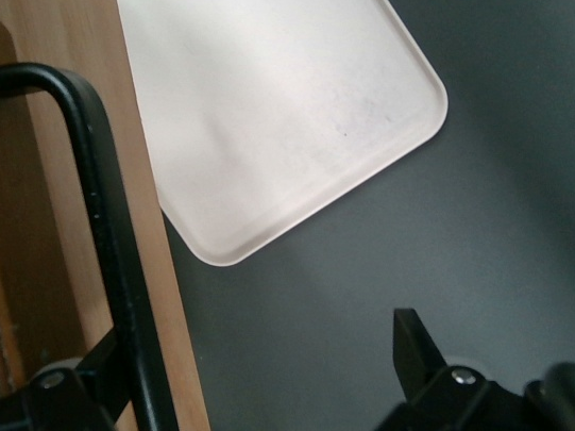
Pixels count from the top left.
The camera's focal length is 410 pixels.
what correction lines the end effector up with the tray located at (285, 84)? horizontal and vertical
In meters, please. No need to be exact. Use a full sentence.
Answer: To line the gripper up with the tray located at (285, 84), it should move 0.00 meters right and 0.11 meters up.
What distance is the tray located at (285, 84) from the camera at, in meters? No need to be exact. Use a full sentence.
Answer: The tray located at (285, 84) has a depth from the camera of 0.36 meters.
